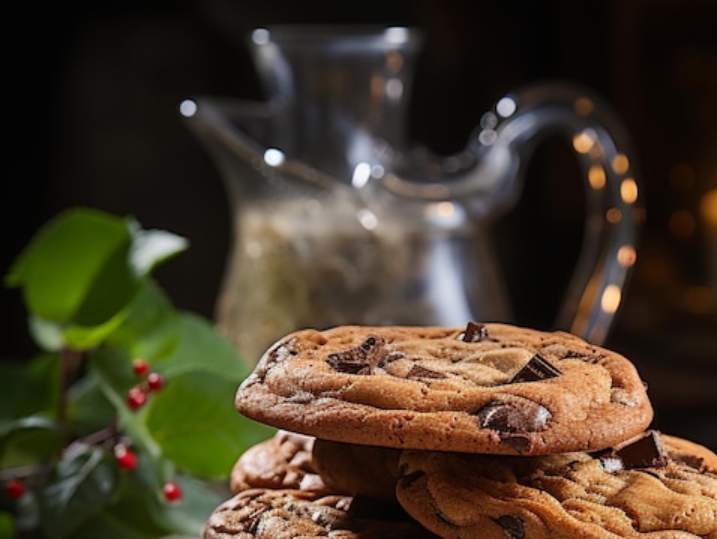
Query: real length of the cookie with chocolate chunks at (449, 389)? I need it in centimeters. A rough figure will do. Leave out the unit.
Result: 9
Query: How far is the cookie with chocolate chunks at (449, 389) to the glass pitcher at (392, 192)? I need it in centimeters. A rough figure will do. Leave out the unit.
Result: 24
